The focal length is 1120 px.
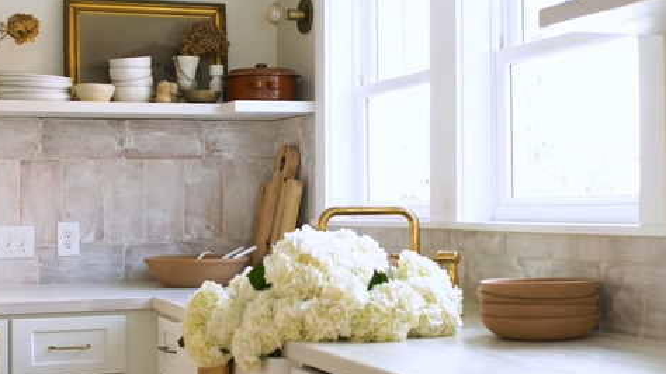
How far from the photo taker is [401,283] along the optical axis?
2.31 metres

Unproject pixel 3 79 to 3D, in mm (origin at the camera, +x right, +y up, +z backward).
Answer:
(-1072, 350, -3663)

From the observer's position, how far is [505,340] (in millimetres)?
2243

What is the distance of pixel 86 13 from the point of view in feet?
12.9

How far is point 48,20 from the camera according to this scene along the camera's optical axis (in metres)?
3.92

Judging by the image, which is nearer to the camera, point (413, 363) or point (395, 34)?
point (413, 363)

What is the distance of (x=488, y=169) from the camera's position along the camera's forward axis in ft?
9.61

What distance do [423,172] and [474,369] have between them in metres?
1.53

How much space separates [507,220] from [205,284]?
2.66ft

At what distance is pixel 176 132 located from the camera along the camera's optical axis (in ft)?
13.4

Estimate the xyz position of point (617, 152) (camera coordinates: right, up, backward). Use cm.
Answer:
(64, 8, -251)

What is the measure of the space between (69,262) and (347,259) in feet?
6.30

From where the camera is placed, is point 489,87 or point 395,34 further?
point 395,34

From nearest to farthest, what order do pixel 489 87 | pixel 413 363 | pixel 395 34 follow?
1. pixel 413 363
2. pixel 489 87
3. pixel 395 34

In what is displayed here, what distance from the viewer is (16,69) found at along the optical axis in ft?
12.7

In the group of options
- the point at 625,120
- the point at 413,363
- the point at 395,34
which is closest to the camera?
the point at 413,363

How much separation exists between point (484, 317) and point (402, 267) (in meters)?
0.23

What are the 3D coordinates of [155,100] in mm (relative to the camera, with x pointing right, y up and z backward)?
(-614, 299, -3885)

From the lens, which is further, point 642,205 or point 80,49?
point 80,49

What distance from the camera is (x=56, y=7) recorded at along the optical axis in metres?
3.93

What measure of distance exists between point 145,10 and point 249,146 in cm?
63

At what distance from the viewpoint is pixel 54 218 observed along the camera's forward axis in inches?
155

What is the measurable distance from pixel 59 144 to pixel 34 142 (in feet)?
0.28
